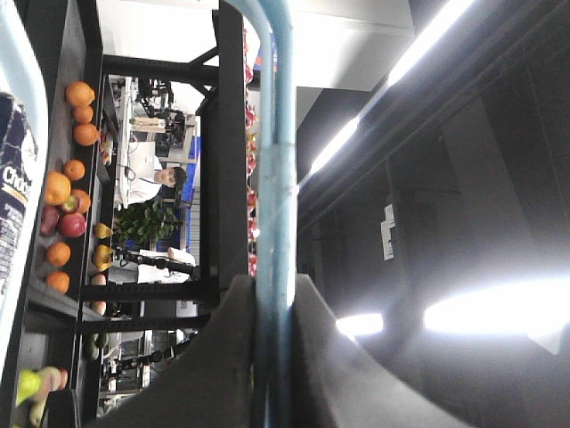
nearer the camera? the spot at pixel (15,273) or the spot at pixel (68,201)
spot at pixel (15,273)
The spot at pixel (84,36) vs the spot at pixel (225,394): is the first one nearer the camera?
no
Now determine: the spot at pixel (268,231) or the spot at pixel (231,197), which is farther from the camera?
spot at pixel (231,197)
What is the distance between the camera and the spot at pixel (74,16)? Answer in m. Just the number.
1.67
The spot at pixel (74,16) and the spot at pixel (15,273): distance? Answer in m. Just the number.
1.73
